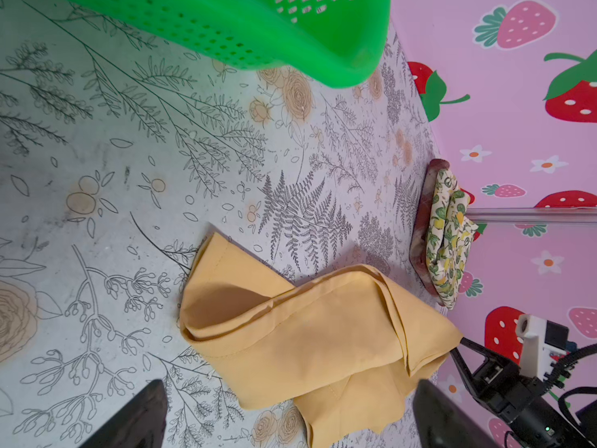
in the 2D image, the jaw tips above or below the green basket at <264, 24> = below
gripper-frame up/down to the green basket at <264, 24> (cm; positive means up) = 11
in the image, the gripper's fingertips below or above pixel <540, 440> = above
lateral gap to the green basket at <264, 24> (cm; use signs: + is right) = -1
